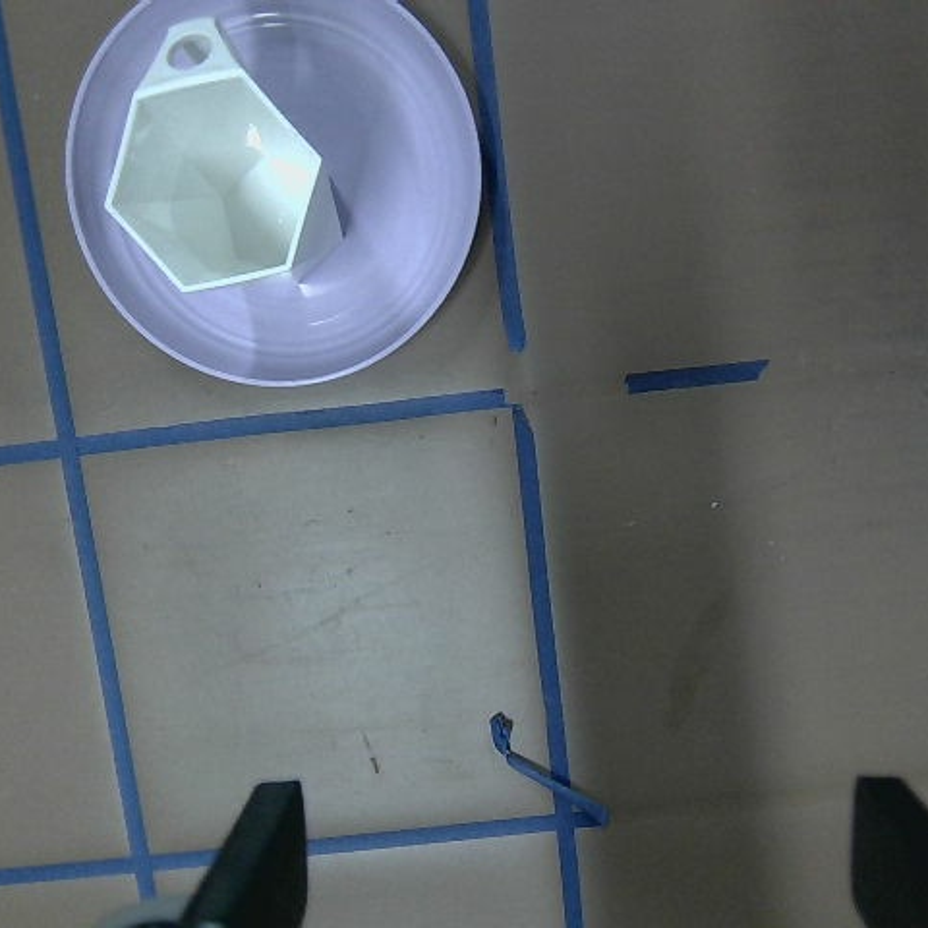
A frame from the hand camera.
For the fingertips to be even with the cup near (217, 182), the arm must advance 29 cm.
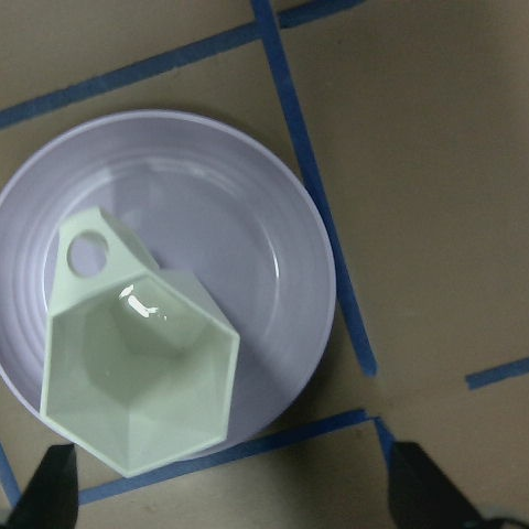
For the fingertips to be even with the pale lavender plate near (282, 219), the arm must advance 13 cm.
